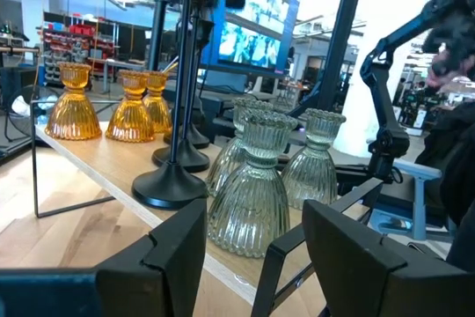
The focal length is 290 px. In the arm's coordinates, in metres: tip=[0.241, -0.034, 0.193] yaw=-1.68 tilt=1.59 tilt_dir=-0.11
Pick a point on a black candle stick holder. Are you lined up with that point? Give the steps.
Black candle stick holder: at (166, 188)
Going straight down, the gripper lands at: (236, 304)
Error right in the image ≈ -0.063 m
Error up in the image ≈ 0.160 m
Image right, in the arm's axes = (cos(yaw), sin(yaw)) = (cos(-1.68), sin(-1.68)) = (-0.109, -0.994)
Image up, in the arm's axes = (-sin(yaw), cos(yaw)) = (0.994, -0.109)
Move = error right · image right + error up · image up = -0.063 · (-0.109, -0.994) + 0.160 · (0.994, -0.109) = (0.166, 0.045) m
Goal = tip + move = (0.241, -0.034) + (0.166, 0.045) = (0.407, 0.011) m
Length of the move = √(0.166² + 0.045²) = 0.172 m
Lined up (within 0.02 m)? 0.172 ≥ 0.02, so no
